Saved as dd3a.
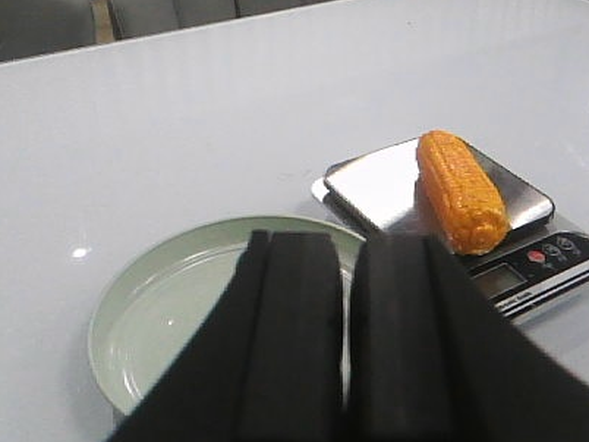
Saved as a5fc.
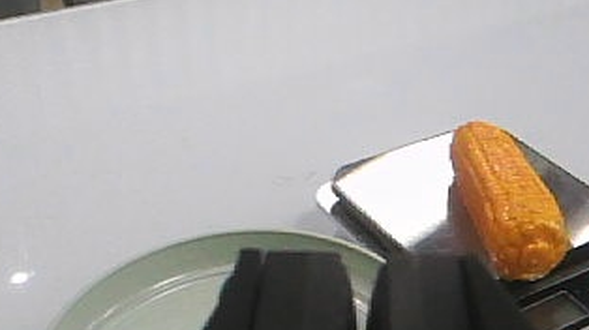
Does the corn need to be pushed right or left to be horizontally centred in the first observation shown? Left
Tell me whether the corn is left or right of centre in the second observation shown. Right
